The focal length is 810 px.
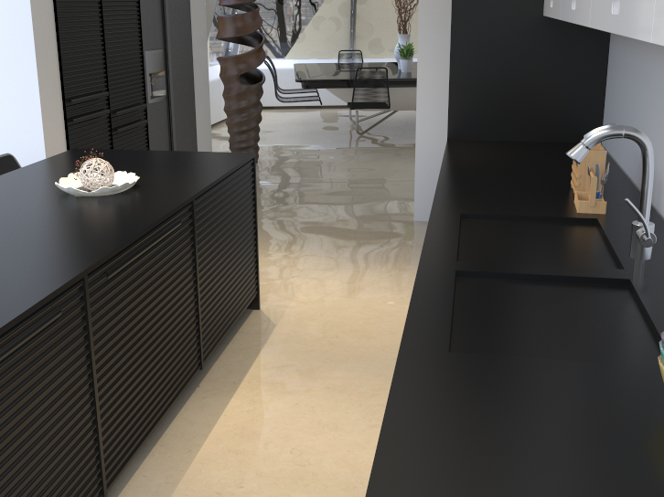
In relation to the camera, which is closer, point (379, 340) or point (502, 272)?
point (502, 272)

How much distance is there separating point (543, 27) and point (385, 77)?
4606 mm

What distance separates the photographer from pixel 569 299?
216 centimetres

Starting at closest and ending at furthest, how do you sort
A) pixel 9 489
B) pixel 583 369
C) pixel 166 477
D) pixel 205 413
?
pixel 583 369 < pixel 9 489 < pixel 166 477 < pixel 205 413

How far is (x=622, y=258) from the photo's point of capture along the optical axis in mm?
2439

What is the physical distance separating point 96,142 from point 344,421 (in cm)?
310

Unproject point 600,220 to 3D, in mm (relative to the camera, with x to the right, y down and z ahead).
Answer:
(936, -98, 2844)

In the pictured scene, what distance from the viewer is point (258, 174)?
7752mm

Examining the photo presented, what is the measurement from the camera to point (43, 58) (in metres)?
4.76

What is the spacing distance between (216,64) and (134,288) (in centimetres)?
941

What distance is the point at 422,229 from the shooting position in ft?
19.3

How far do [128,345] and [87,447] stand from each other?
0.38 meters

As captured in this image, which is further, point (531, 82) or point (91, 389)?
point (531, 82)

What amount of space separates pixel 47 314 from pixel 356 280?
9.24 feet

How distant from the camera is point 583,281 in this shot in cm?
228

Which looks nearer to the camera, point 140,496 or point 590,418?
point 590,418

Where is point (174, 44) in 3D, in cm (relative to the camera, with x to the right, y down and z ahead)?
(-131, -169, 664)

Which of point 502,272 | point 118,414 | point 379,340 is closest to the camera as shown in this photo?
point 502,272

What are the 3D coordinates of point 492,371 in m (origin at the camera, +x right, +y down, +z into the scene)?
(0.33, 0.26, 1.71)

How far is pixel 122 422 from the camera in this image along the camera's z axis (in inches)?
106

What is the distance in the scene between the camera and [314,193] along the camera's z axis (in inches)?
276

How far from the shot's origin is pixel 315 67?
35.0 ft

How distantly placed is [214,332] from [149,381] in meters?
0.75
